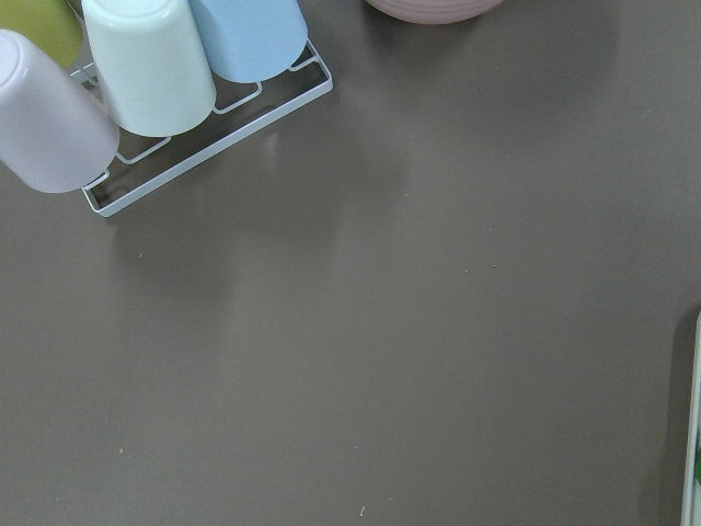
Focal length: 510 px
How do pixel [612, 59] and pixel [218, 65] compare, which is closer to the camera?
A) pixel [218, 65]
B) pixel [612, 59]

A) pixel [218, 65]

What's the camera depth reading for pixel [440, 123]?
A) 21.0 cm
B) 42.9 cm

B) 42.9 cm

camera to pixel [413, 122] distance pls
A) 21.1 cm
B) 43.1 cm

B) 43.1 cm

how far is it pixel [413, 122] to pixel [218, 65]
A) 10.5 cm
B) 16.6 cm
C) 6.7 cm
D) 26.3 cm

B) 16.6 cm

